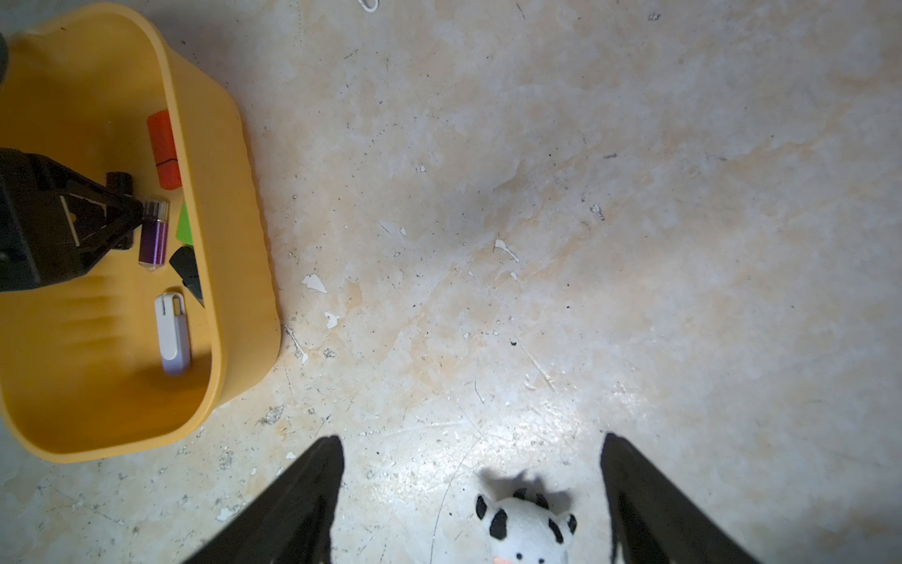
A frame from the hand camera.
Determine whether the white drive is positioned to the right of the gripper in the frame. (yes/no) No.
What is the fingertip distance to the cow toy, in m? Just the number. 0.142
